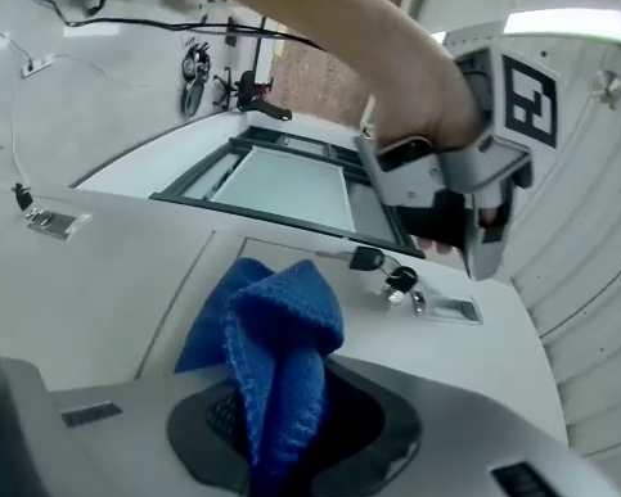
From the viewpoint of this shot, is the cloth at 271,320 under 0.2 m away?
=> yes
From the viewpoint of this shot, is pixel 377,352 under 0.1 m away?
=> no
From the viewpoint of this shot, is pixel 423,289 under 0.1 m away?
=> no
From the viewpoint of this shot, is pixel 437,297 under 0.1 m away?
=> no
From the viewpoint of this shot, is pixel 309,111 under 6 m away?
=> yes
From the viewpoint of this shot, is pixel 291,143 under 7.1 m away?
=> yes
